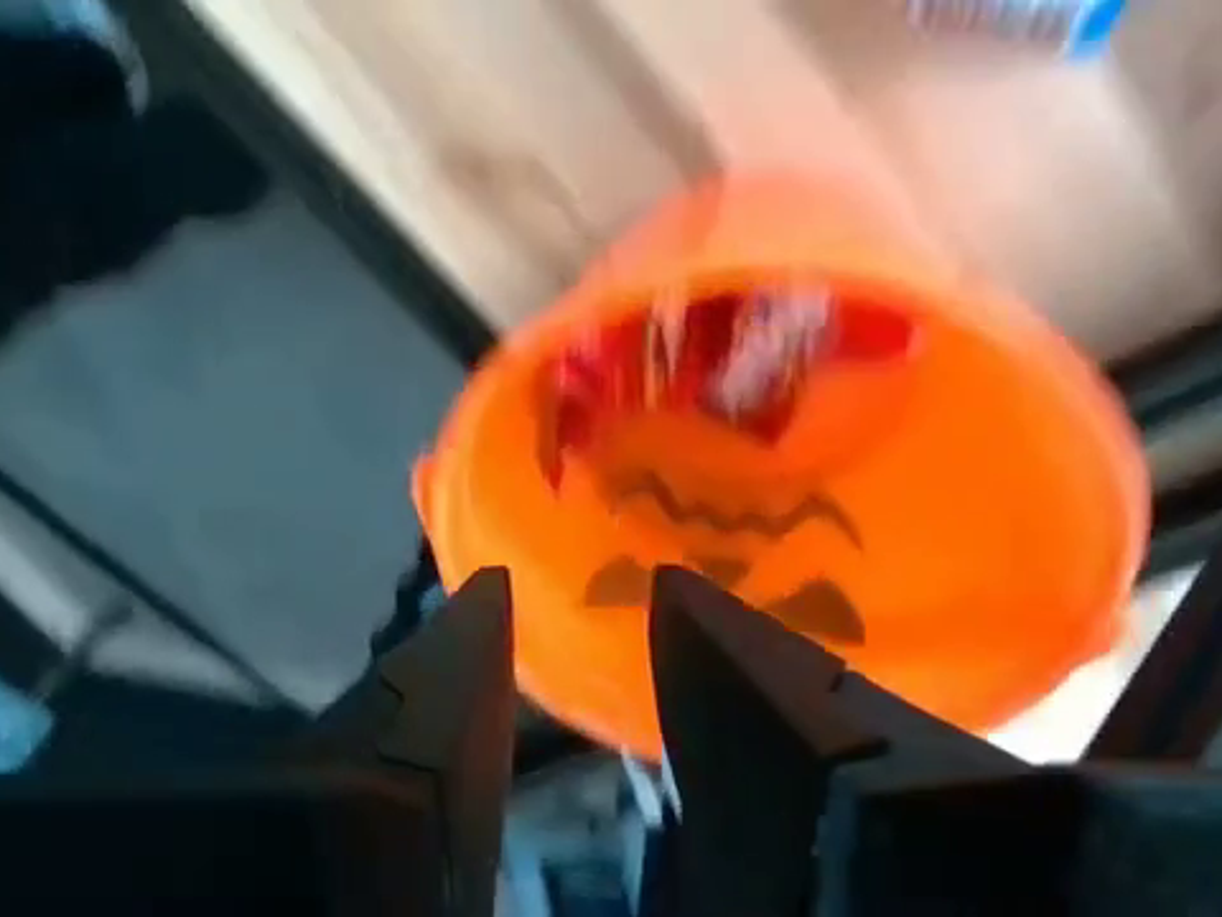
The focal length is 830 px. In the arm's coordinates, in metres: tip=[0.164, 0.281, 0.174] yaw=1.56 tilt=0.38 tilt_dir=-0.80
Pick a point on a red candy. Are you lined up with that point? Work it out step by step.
Red candy: at (719, 357)
Going straight down, the gripper lands at: (712, 190)
Offset right in the image ≈ 0.011 m
Offset up in the image ≈ -0.049 m
Image right, in the arm's axes = (cos(yaw), sin(yaw)) = (cos(1.56), sin(1.56)) = (0.011, 1.000)
Image up, in the arm's axes = (-sin(yaw), cos(yaw)) = (-1.000, 0.011)
Move = offset right × image right + offset up × image up = 0.011 × (0.011, 1.000) + (-0.049) × (-1.000, 0.011) = (0.049, 0.010) m
New position = tip + move = (0.164, 0.281) + (0.049, 0.010) = (0.213, 0.291) m
Distance to move = √(0.049² + 0.010²) = 0.050 m
Lined up (within 0.02 m)? 0.050 ≥ 0.02, so no
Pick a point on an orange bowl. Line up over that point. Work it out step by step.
Orange bowl: at (803, 485)
Going straight down, the gripper lands at: (712, 190)
Offset right in the image ≈ 0.044 m
Offset up in the image ≈ -0.086 m
Image right, in the arm's axes = (cos(yaw), sin(yaw)) = (cos(1.56), sin(1.56)) = (0.011, 1.000)
Image up, in the arm's axes = (-sin(yaw), cos(yaw)) = (-1.000, 0.011)
Move = offset right × image right + offset up × image up = 0.044 × (0.011, 1.000) + (-0.086) × (-1.000, 0.011) = (0.086, 0.043) m
New position = tip + move = (0.164, 0.281) + (0.086, 0.043) = (0.250, 0.324) m
Distance to move = √(0.086² + 0.043²) = 0.096 m
Lined up to begin with (within 0.02 m)? 0.096 ≥ 0.02, so no
